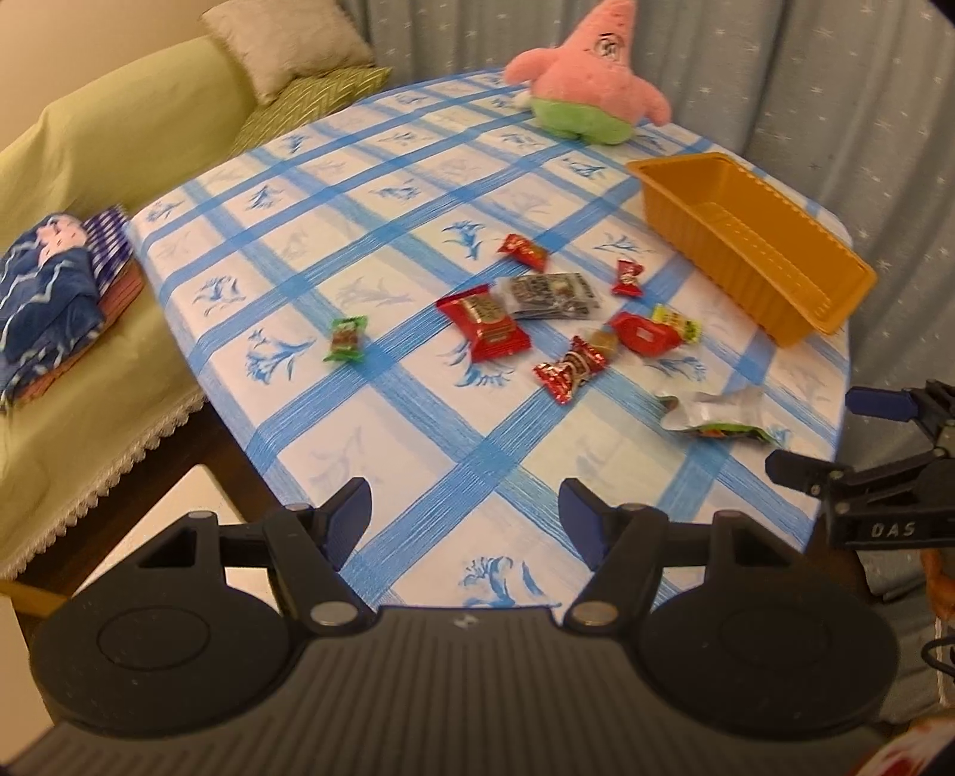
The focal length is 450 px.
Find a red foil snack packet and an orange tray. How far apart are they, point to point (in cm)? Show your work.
Red foil snack packet: at (492, 332), depth ~ 32.4 cm
Orange tray: at (777, 262), depth ~ 44.2 cm
Gap in the image plane ~ 38.7 cm
Depth gap = 44.2 - 32.4 = 11.8 cm
Distance = sqrt(gap in the image plane**2 + depth gap**2) = sqrt(38.7**2 + 11.8**2) = 40.5 cm
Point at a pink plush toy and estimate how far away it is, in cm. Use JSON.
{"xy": [585, 87], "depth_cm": 49.7}
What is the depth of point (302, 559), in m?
0.074
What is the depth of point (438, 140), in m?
0.572
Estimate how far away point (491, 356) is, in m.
0.328
